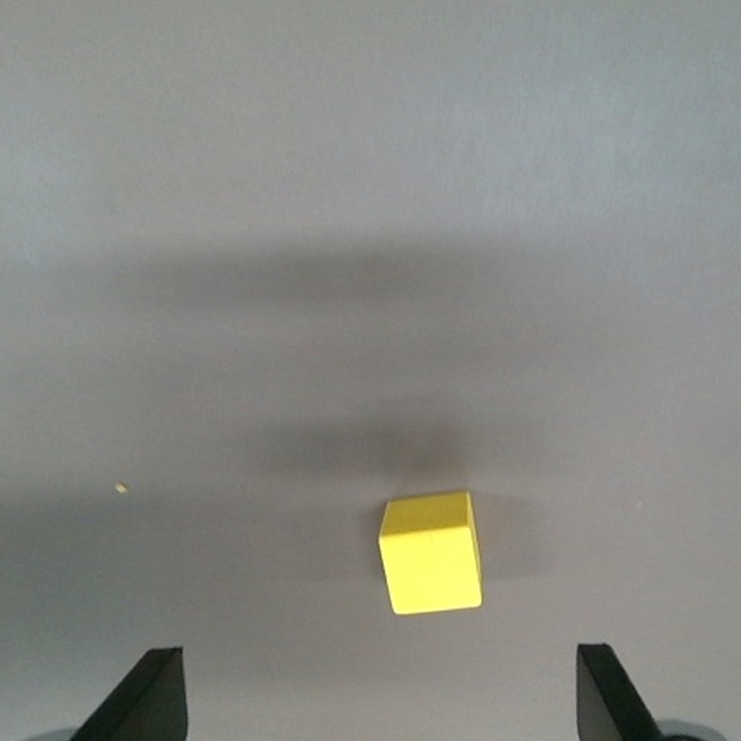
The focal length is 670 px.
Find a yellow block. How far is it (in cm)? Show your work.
Position in the image: (430, 556)
Edge pixels: (422, 495), (437, 611)
Size in pixels = sqrt((437 - 422)**2 + (611 - 495)**2) = 117 px
True size ~ 6.7 cm
Distance = focal length * true size / size in pixels = 670 * 6.7 / 117 = 38.4 cm
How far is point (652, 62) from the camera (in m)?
0.325
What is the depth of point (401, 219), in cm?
35.4
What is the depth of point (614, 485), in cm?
39.1
